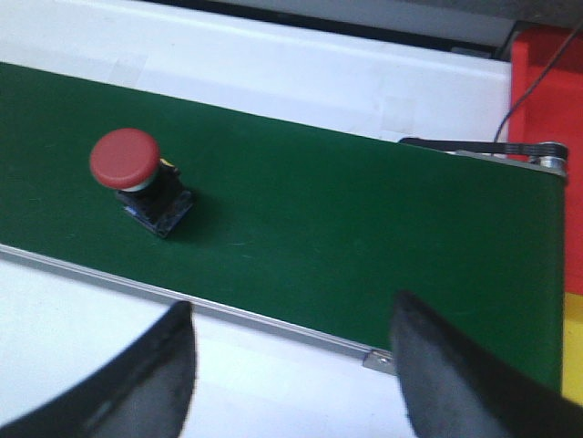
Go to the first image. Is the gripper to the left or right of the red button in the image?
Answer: Right.
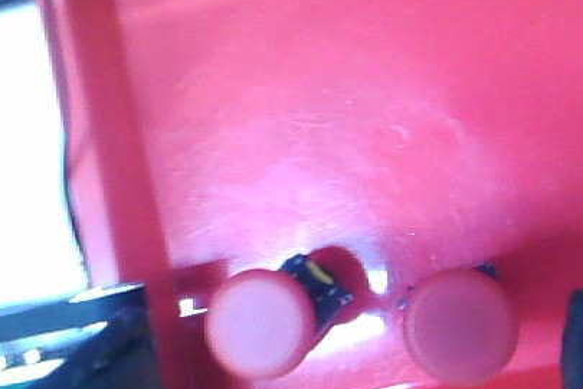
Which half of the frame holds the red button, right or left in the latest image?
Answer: Right.
